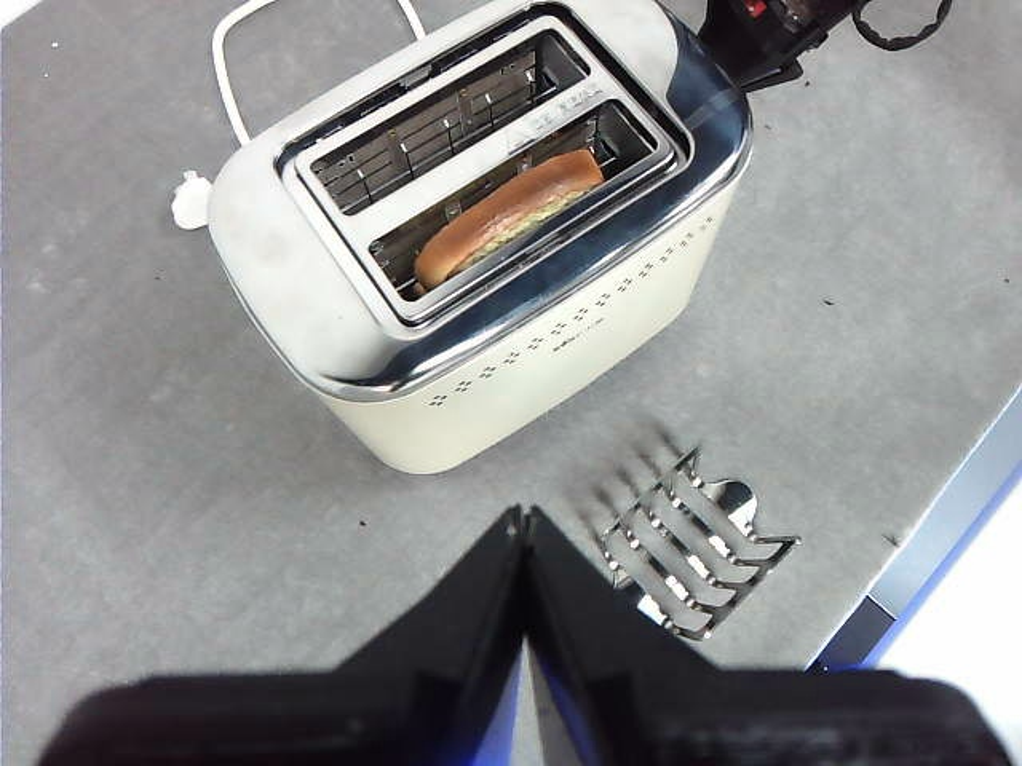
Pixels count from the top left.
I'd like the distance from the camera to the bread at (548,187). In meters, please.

0.329 m.

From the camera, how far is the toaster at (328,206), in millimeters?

332 mm.

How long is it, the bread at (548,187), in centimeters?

10.0 cm.

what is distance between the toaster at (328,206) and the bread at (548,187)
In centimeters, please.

10.1 cm.

